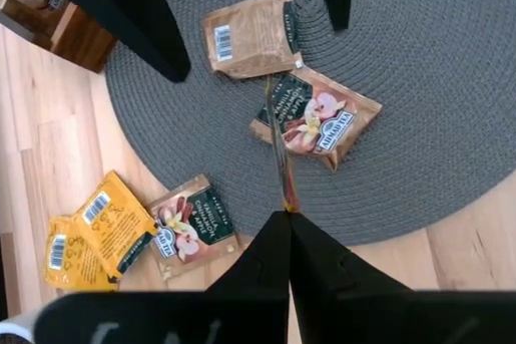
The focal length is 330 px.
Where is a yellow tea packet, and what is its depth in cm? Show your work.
Position in the image: (112, 220)
Edges: (89, 245), (140, 203)
Apparent size = sqrt((140 - 89)^2 + (245 - 203)^2) = 66 px
Actual size ≈ 5.9 cm
Distance = focal length * actual size / apparent size = 330 * 5.9 / 66 = 29.5 cm
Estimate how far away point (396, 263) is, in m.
0.226
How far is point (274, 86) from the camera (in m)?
0.251
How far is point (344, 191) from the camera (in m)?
0.236
